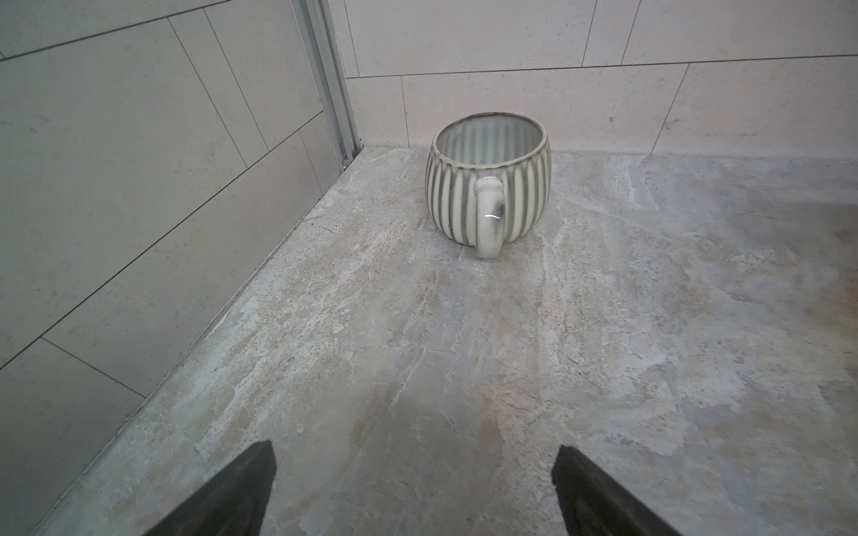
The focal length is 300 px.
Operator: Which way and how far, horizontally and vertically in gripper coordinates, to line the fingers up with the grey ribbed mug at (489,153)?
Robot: right 0.066m / up 0.061m
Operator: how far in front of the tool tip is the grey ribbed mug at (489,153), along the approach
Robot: about 0.218m
